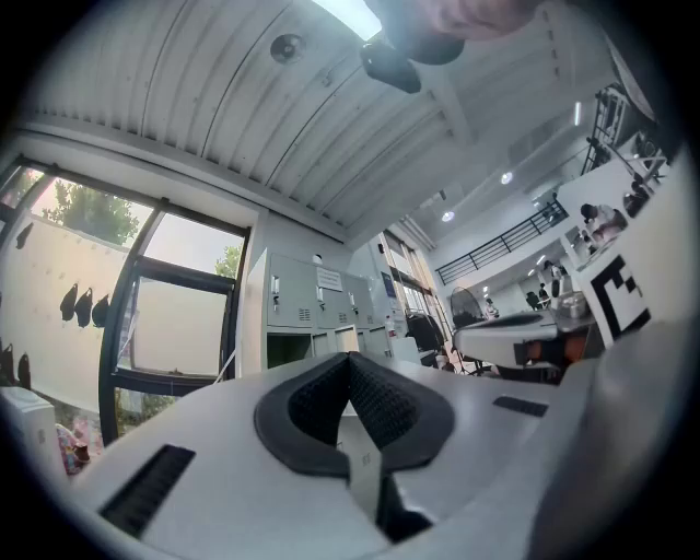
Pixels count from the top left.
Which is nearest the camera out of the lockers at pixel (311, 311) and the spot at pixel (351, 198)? The lockers at pixel (311, 311)
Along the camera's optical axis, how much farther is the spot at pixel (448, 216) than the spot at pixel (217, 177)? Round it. Approx. 397 cm
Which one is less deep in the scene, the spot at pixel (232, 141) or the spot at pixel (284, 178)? The spot at pixel (232, 141)
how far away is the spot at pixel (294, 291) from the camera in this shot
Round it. Approx. 89 cm
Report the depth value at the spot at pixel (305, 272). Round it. Approx. 100 cm
